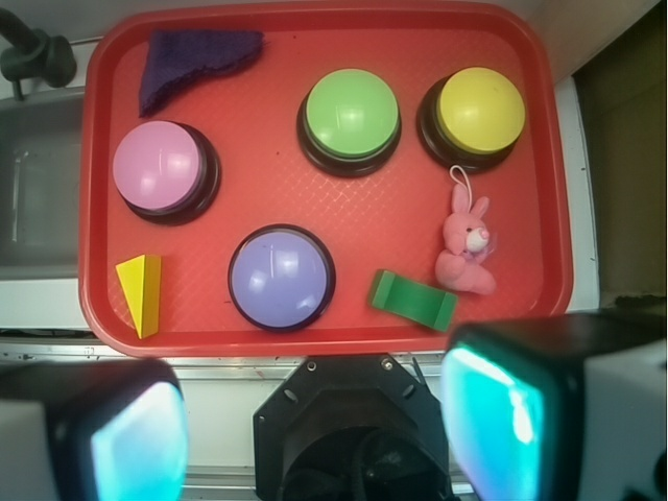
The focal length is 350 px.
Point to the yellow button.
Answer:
(480,109)

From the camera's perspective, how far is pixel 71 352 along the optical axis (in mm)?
306

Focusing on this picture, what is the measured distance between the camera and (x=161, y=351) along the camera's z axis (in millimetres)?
282

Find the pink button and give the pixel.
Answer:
[160, 166]

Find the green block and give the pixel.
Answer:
(412, 300)
